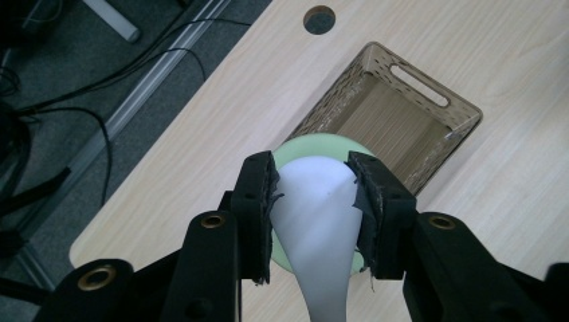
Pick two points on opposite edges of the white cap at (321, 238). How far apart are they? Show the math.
Actual size ≈ 2.6 cm
Edge pixels: (274, 231), (356, 244)
Apparent size = √((356 - 274)² + (244 - 231)²) = 83 px
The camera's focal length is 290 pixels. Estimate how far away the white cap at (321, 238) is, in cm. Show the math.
Distance from the camera = focal length × actual size / apparent size = 290 × 2.6 / 83 = 9.1 cm
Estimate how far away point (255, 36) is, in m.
0.462
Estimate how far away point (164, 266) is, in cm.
6.7
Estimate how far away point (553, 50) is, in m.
0.382
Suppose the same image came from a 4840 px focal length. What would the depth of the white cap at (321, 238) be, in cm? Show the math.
Distance from the camera = focal length × actual size / apparent size = 4840 × 2.6 / 83 = 151.6 cm
